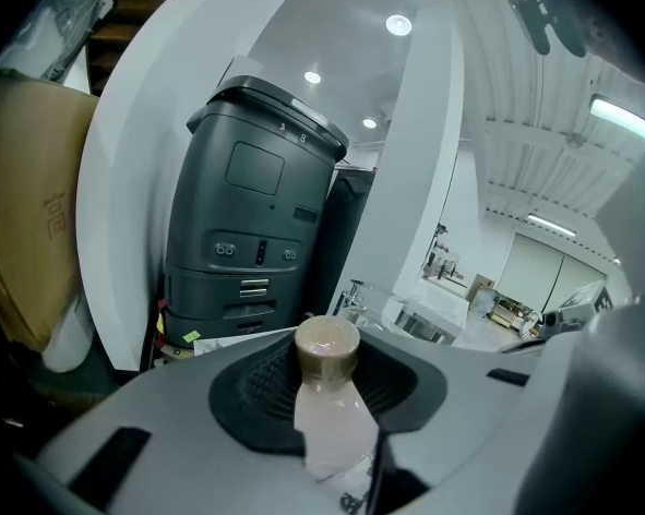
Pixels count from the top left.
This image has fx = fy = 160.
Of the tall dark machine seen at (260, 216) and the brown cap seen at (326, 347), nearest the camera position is the brown cap.
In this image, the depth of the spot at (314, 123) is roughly 0.42 m.
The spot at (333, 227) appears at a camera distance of 0.90 m.
